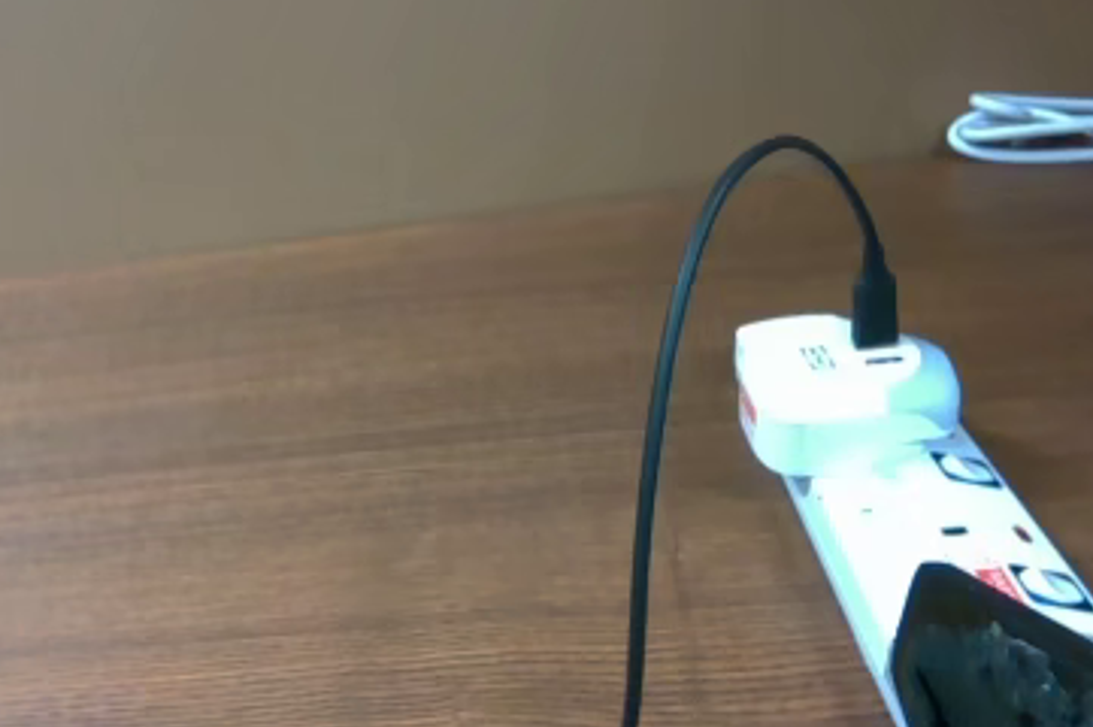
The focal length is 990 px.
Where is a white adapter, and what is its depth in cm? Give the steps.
Location: (849, 413)
Edges: (820, 557), (991, 467)
Span in the image = sqrt((991 - 820)^2 + (557 - 467)^2) = 193 px
Real span ≈ 6.6 cm
Depth = focal length * real span / span in the image = 990 * 6.6 / 193 = 33.9 cm
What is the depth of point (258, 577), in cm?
36.6
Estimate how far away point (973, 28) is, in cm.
58.2
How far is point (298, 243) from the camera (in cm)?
63.1
